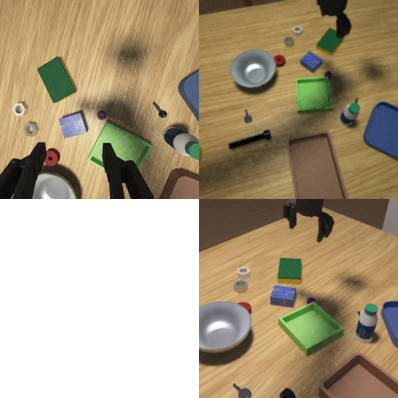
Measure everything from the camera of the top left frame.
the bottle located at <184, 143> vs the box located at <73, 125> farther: The box.
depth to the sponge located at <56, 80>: 0.35 metres.
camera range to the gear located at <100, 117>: 0.36 metres.
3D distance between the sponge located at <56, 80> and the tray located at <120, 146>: 0.25 metres.
